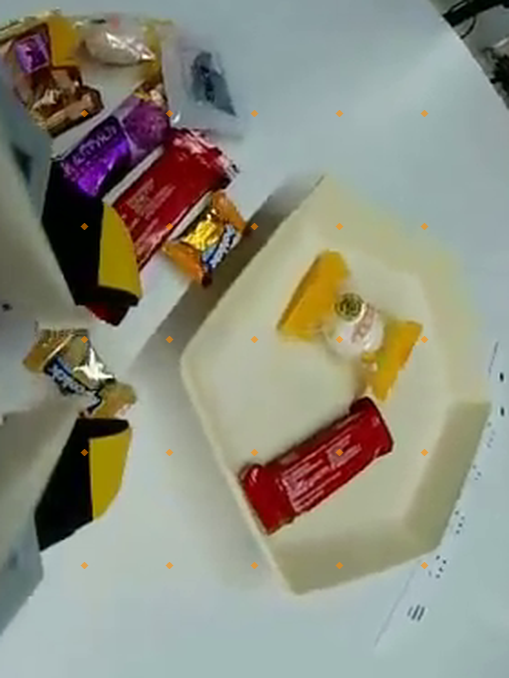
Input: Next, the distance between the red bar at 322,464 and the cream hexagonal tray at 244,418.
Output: ~4.3 centimetres
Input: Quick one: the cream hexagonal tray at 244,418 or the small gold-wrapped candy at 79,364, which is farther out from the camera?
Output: the cream hexagonal tray
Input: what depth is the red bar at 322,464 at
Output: ~17.0 centimetres
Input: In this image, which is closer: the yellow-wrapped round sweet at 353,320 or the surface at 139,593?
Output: the surface at 139,593
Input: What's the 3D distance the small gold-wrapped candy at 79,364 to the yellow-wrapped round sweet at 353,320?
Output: ~12.5 centimetres
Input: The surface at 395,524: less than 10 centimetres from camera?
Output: no
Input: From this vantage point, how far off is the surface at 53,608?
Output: ~11.6 centimetres
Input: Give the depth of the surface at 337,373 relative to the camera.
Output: ~19.6 centimetres
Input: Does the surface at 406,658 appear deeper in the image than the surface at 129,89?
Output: yes
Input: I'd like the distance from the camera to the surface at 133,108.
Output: ~14.1 centimetres
